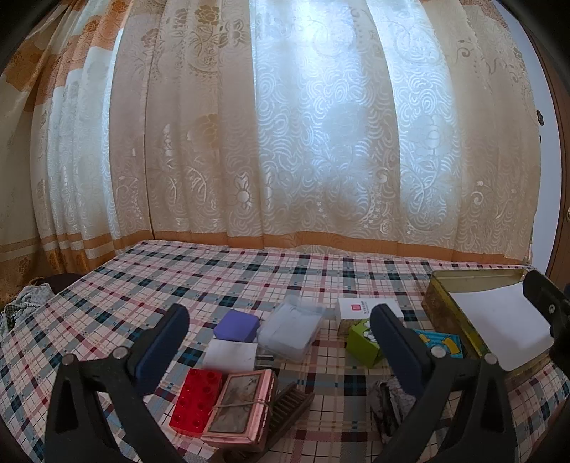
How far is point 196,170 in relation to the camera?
0.431 metres

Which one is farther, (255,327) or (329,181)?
(329,181)

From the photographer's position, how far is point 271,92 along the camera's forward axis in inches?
12.77

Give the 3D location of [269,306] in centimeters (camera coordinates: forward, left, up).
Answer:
(28.4, 1.2, -8.5)

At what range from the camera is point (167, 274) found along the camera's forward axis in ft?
1.174

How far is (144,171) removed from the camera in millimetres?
453

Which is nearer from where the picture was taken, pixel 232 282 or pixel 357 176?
pixel 232 282

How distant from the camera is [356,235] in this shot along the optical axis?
16.63 inches

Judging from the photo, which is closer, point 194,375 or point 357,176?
point 194,375

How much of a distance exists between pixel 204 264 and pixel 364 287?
290 mm

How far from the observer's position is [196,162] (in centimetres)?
42.3

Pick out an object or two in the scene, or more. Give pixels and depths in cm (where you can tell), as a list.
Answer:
- pink framed case (239, 406): 12.1 cm
- red brick (196, 401): 12.8 cm
- clear plastic case (290, 329)
- white box (230, 355): 18.1 cm
- green block (363, 342): 18.2 cm
- purple box (237, 325): 21.7 cm

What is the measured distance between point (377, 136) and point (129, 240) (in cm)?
66.0

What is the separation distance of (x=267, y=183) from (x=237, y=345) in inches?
11.91

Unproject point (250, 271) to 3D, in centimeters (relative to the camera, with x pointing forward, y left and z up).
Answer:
(37.7, 5.0, -4.9)

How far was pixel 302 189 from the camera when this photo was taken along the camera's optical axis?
1.385 feet

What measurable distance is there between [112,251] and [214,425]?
0.686 metres

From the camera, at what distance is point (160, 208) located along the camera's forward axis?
0.485 metres
